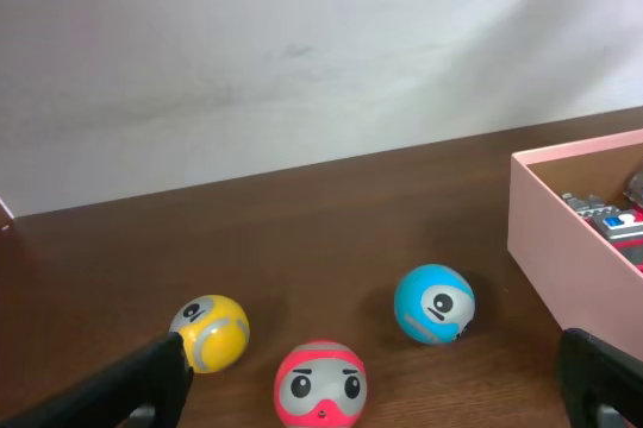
Query: Seen from the camera, in which direction would pushing the yellow ball located at 210,322 sideways first bring it nearer to the blue ball located at 435,302: right or left?
Result: right
Query: The box located at 601,297 should sit in the middle of the final image. Adding canvas is not allowed, only trimming: which side, left or right?
Result: left
Query: Supposing the image were spun a quarter turn four times, would the blue ball located at 435,302 lie to the right or left of the yellow ball located at 210,322?
Result: right
